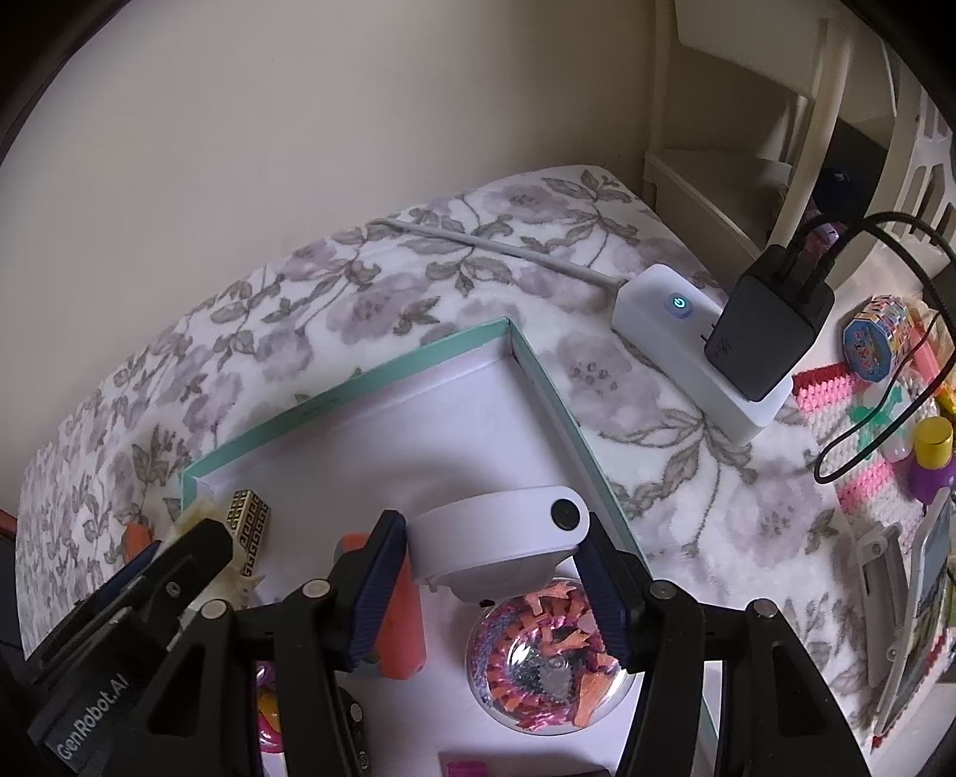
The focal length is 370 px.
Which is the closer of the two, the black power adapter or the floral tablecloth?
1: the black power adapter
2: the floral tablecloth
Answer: 1
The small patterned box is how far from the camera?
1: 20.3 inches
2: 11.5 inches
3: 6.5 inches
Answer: 3
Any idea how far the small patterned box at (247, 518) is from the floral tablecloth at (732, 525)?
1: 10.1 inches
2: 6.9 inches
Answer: 1
